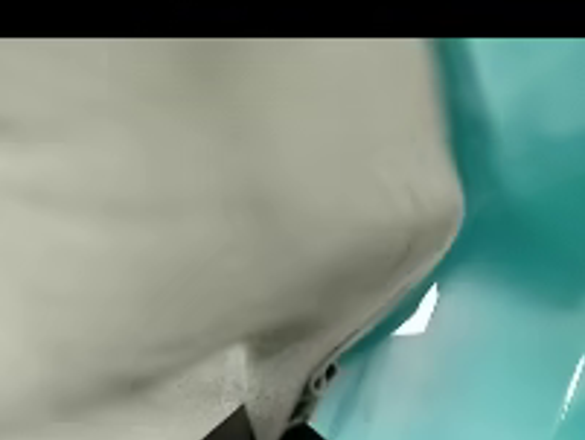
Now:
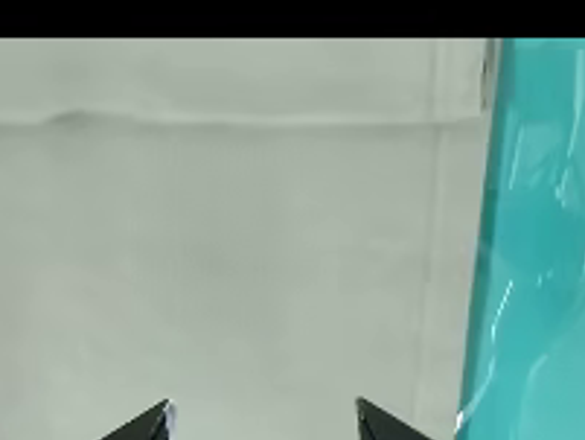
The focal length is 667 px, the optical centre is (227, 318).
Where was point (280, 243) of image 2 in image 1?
[198, 132]
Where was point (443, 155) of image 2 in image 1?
out of view
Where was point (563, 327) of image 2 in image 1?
out of view
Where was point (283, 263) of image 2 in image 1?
[210, 159]
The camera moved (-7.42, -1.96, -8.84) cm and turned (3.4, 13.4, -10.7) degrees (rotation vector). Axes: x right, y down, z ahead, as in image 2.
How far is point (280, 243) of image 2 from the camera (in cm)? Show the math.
In image 1: (198, 132)
Lens distortion: small
With the camera's turn undone = (198, 132) rotated by (-3.4, -13.4, 10.7) degrees = (72, 152)
Disparity in x = 72 - 280 = -208 px
Pixels from centre = 72 - 227 = -155 px
Depth = (focal length × move right - pixels from centre × move ahead) / disparity = (667 × (-7.42) - (-155) × (-8.84)) / (-208) = (-4949.14 - 1370.2) / (-208) = -6319.34 / (-208) = 30.4 cm
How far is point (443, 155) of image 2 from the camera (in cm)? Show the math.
In image 1: out of view, so can't triangulate
Depth by eye ≈ 26.9 cm
